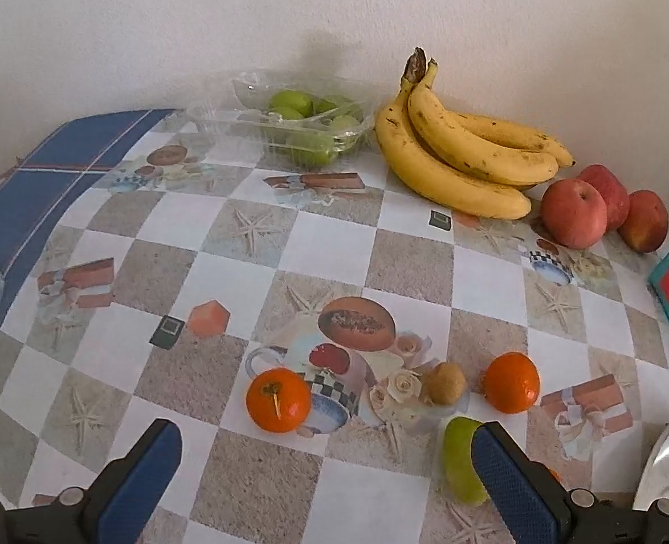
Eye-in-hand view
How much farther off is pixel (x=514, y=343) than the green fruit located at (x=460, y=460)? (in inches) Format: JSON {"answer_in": 3.0}
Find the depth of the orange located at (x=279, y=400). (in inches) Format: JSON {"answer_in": 6.8}
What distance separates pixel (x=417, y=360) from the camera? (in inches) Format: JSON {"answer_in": 8.8}
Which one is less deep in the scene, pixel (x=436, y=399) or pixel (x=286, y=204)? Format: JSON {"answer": "pixel (x=436, y=399)"}
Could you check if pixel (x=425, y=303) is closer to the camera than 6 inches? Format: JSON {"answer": false}
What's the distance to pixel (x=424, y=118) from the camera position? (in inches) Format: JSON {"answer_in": 11.5}
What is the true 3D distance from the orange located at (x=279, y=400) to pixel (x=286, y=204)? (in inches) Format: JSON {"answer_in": 7.1}
